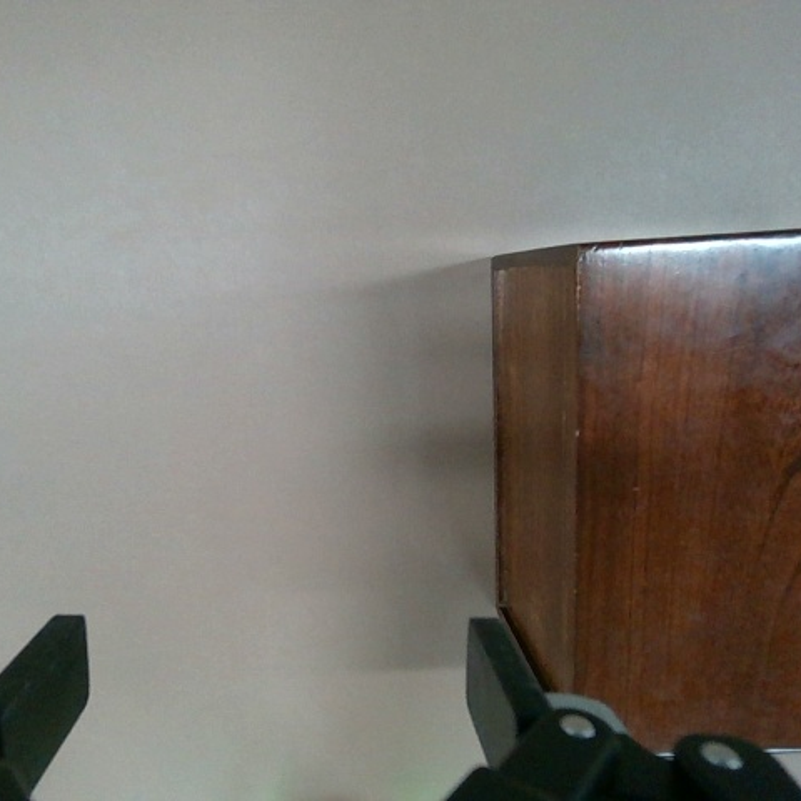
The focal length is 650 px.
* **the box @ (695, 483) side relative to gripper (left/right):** Right.
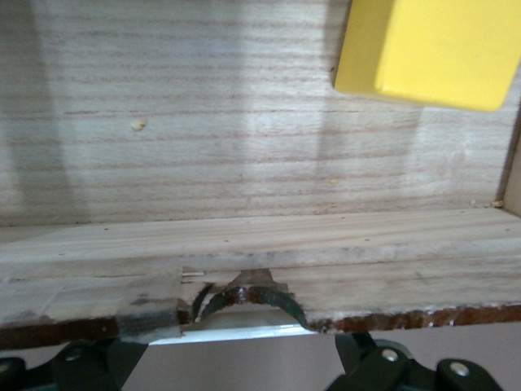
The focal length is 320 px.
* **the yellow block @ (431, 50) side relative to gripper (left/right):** Right.
